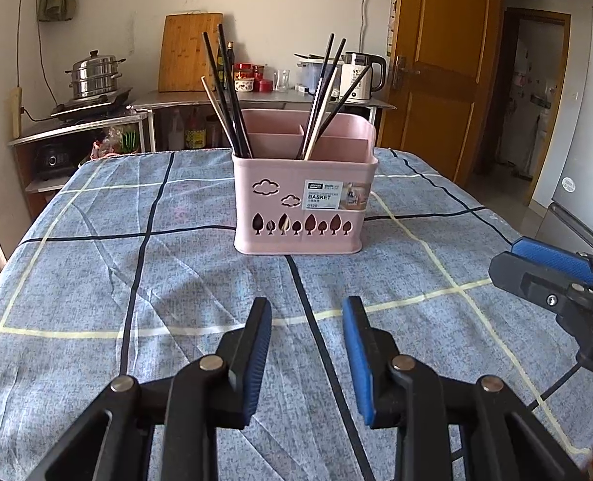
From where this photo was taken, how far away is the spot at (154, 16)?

44.0 in

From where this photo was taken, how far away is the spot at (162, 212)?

14.8 in

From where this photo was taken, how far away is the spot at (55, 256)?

11.0 in

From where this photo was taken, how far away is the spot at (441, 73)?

52.4 in

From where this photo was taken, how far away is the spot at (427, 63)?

50.4 in

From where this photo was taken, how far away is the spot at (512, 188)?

104.0 in

